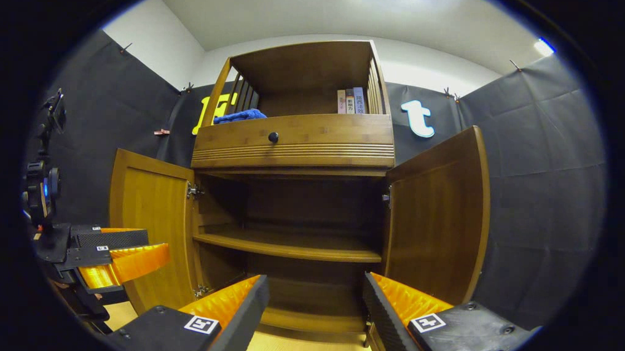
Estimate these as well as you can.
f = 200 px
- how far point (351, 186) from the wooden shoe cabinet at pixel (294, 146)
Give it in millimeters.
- Roughly 432 millimeters.
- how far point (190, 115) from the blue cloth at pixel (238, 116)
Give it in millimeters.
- Roughly 812 millimeters.
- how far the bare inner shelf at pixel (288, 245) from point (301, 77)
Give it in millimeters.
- Roughly 832 millimeters.
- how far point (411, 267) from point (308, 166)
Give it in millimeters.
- Roughly 327 millimeters.
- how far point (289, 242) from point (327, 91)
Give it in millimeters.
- Roughly 818 millimeters.
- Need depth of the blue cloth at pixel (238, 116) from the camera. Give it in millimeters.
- Approximately 587 millimeters.
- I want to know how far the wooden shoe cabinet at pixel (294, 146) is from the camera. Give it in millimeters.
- It's 477 millimeters away.
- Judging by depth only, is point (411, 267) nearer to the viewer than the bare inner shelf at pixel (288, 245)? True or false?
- True.
